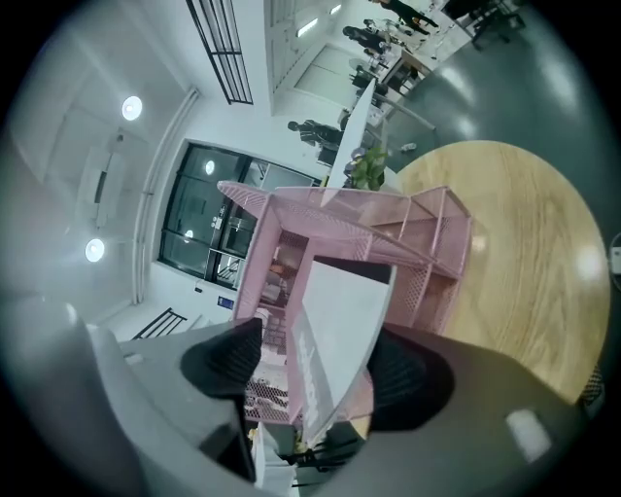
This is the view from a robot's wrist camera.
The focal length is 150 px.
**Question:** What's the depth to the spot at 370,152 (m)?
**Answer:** 0.3 metres

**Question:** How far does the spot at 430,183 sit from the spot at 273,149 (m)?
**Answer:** 3.8 metres

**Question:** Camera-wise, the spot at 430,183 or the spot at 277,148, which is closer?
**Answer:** the spot at 430,183

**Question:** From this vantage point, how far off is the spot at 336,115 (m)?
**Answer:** 3.1 metres

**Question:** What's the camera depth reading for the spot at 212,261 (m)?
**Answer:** 3.5 metres

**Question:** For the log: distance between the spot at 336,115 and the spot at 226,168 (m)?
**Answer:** 3.2 metres

